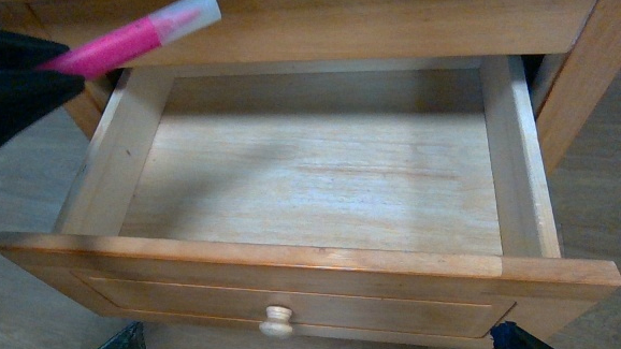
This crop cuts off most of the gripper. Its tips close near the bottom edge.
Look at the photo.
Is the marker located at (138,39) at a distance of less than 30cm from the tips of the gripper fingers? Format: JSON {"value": true}
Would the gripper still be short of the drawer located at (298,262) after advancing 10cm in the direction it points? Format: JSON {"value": true}
